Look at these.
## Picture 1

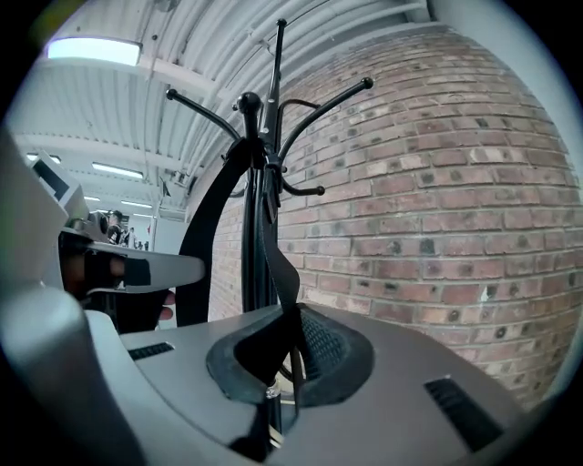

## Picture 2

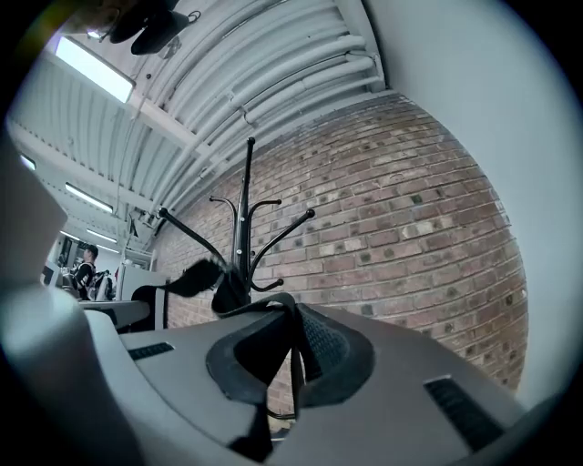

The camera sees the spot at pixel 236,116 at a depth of 84 cm.
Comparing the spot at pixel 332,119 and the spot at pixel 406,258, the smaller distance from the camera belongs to the spot at pixel 406,258.
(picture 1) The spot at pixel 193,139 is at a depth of 127 cm.
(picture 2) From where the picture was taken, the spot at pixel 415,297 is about 32 cm away.
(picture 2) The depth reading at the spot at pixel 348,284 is 45 cm.
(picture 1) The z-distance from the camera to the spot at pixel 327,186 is 46 cm.
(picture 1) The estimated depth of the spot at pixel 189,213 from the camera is 241 cm.
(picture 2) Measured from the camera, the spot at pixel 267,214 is 75 cm away.
